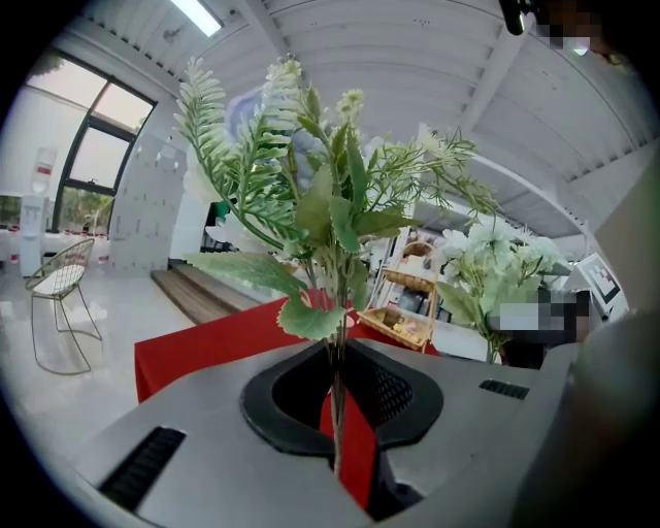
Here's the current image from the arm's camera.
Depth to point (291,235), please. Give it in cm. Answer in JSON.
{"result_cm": 10.0}
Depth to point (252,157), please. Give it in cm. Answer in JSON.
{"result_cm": 9.5}
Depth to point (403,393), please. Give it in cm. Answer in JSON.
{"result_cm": 5.2}
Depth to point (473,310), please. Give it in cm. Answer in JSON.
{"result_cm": 13.9}
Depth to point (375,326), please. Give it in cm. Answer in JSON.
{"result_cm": 45.4}
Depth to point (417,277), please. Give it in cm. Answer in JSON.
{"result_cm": 42.2}
